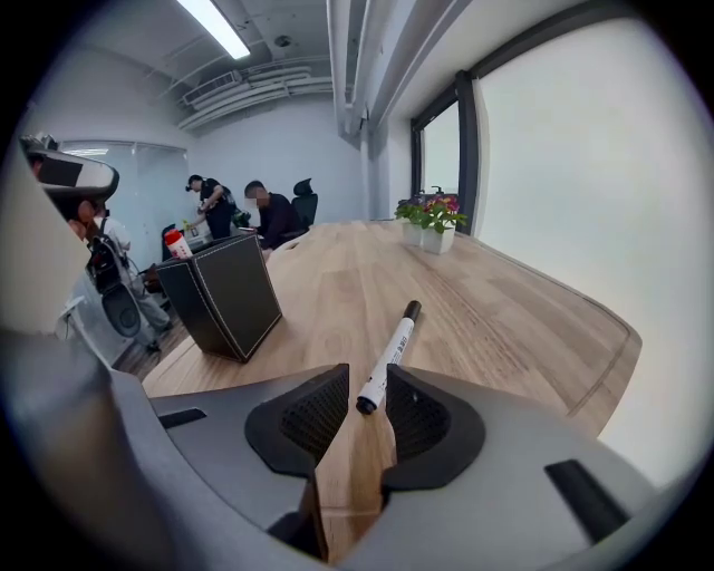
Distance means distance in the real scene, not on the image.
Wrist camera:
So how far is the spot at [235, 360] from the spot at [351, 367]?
5.0 inches
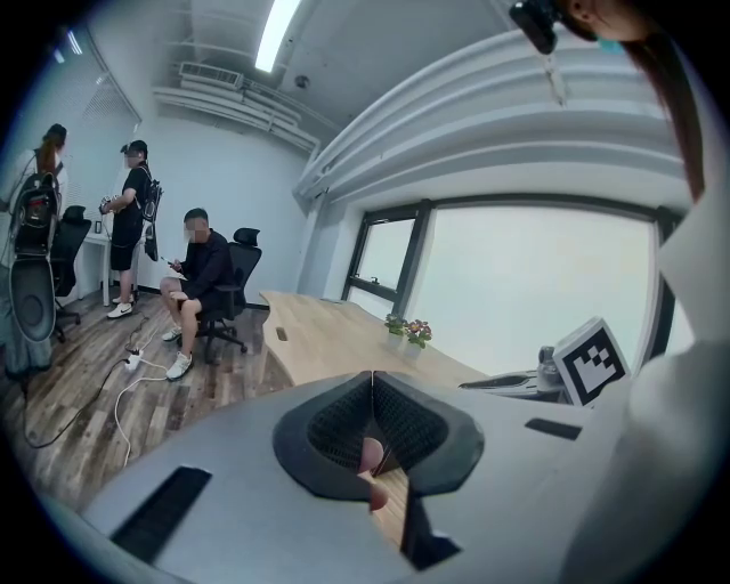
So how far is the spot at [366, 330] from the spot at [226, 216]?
99.4 inches
